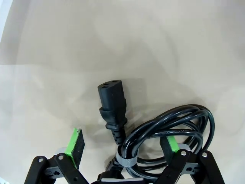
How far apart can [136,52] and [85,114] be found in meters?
0.08

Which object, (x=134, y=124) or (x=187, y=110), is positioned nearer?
(x=187, y=110)

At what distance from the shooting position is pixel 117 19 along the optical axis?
0.11 meters

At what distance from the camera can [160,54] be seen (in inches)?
4.65

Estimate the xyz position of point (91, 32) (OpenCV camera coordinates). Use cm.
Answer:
(-2.7, -5.5, 11.3)

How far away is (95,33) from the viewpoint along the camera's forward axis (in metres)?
0.11

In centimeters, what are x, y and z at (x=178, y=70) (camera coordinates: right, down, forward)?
(5.3, -2.3, 12.3)

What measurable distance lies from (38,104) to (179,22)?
0.558 feet

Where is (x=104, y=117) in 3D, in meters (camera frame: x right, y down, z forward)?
(-0.015, 0.020, 0.119)

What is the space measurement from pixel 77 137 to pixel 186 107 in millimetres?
104

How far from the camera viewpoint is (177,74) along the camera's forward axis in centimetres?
12.4

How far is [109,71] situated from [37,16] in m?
0.10

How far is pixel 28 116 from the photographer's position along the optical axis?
0.479 ft

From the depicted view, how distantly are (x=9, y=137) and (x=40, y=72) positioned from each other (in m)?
0.14

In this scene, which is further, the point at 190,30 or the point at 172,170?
the point at 190,30

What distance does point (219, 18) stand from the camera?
0.331 feet

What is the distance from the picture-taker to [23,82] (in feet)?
0.43

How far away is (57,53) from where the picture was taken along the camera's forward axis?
0.394 ft

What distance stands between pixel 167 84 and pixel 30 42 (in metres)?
0.15

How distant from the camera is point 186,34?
111mm
